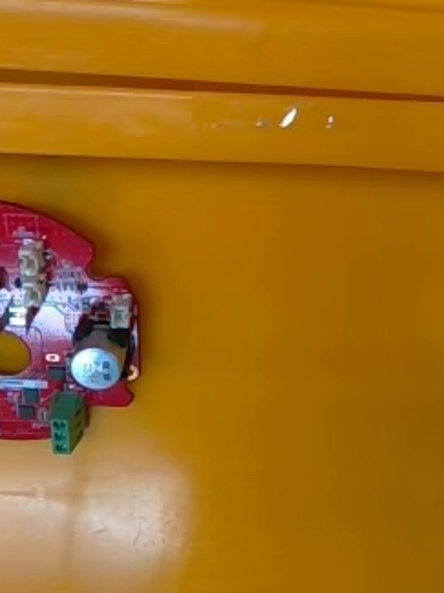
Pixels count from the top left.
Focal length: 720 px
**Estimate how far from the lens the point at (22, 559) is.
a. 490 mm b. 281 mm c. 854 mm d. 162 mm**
b.

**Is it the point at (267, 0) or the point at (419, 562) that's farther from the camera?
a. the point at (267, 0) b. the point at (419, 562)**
b.

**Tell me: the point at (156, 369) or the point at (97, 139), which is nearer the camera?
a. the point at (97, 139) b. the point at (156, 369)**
a.

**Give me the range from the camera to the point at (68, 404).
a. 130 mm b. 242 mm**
b.

